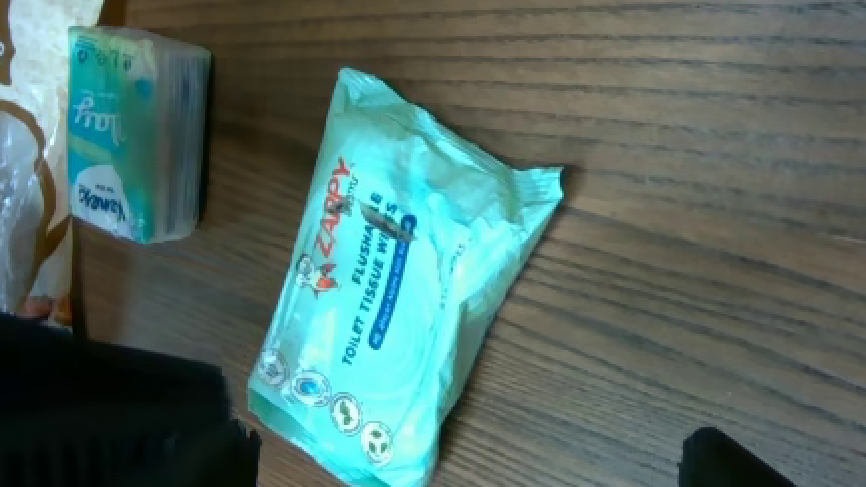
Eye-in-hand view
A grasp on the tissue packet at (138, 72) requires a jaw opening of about 5.0 cm.
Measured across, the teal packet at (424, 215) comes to 6.6 cm.
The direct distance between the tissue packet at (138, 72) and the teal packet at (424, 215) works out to 12.4 cm.
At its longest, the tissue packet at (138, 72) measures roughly 7.6 cm.
